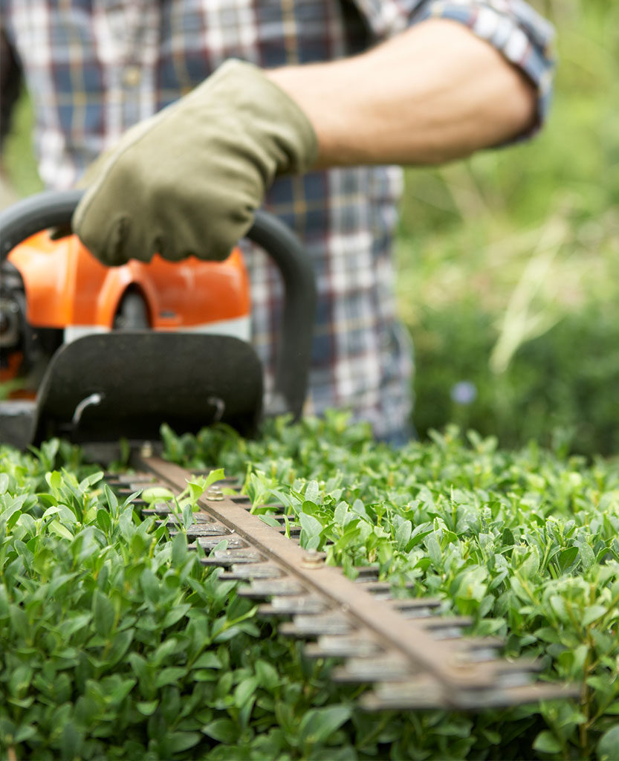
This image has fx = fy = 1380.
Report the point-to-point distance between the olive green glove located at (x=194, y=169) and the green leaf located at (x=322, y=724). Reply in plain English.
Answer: roughly 41.3 cm
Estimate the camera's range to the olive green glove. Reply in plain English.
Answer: 91.3 cm.
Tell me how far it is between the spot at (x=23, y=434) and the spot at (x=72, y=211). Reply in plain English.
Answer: About 15.2 cm apart.
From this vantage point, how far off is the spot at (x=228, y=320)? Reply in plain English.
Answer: It's about 94.6 cm away.
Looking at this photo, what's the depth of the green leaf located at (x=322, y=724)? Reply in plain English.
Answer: Roughly 64.0 cm from the viewpoint.
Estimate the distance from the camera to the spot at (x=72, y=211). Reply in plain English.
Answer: 91.8 cm, roughly.
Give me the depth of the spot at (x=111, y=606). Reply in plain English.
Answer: The depth is 67.5 cm.
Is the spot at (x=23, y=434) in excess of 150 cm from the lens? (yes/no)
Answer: No.
